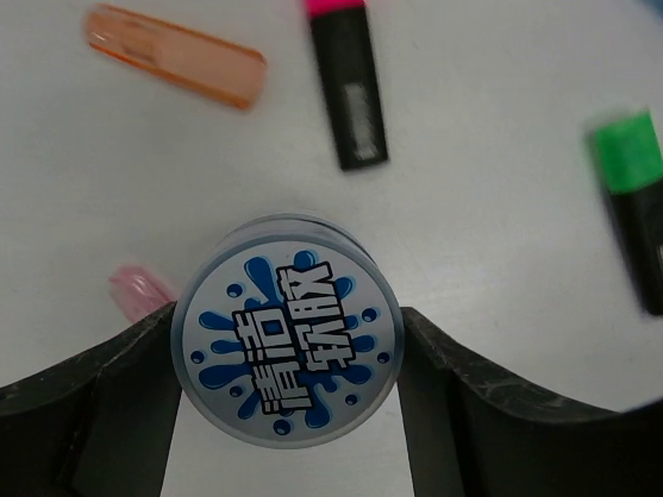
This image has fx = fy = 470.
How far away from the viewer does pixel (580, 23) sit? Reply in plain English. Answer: It's roughly 23.1 cm from the lens.
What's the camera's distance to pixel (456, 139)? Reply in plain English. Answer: 23.4 cm or so.
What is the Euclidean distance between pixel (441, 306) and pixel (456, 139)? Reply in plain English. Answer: I get 8.4 cm.
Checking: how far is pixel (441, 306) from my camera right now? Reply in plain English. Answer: About 24.5 cm from the camera.
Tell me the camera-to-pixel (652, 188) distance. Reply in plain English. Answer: Somewhere near 22.9 cm.
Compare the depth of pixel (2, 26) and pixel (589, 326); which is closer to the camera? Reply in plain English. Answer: Pixel (2, 26) is closer.
